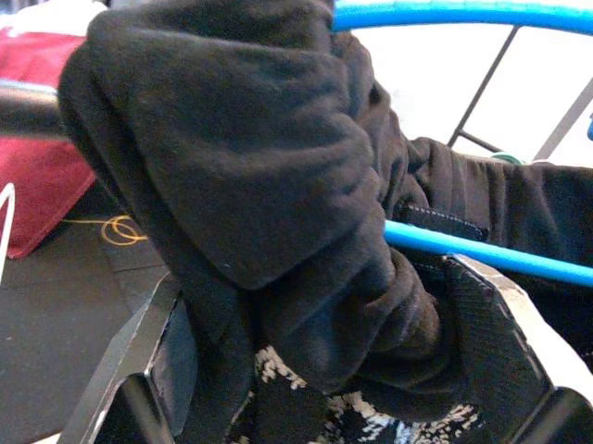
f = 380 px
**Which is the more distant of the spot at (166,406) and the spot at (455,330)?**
the spot at (455,330)

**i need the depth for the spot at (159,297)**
8.1 centimetres

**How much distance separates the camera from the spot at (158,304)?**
7.9 centimetres

